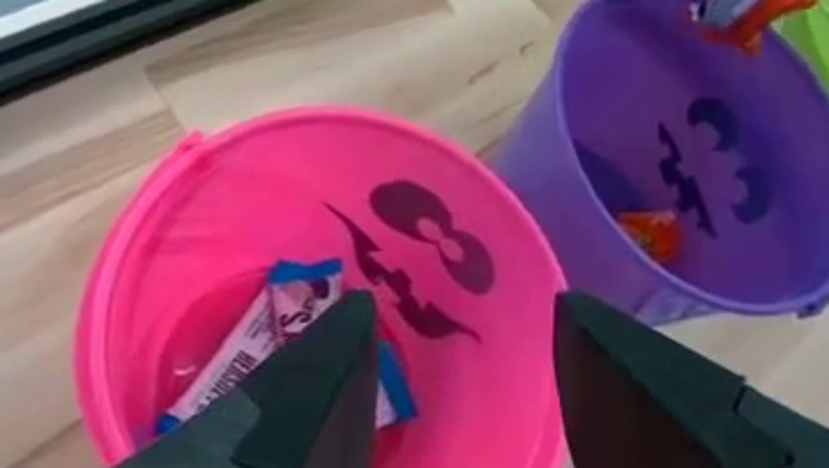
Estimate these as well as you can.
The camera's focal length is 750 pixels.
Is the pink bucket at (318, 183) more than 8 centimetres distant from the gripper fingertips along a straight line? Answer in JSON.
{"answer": true}
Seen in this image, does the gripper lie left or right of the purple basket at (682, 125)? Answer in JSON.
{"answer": "left"}
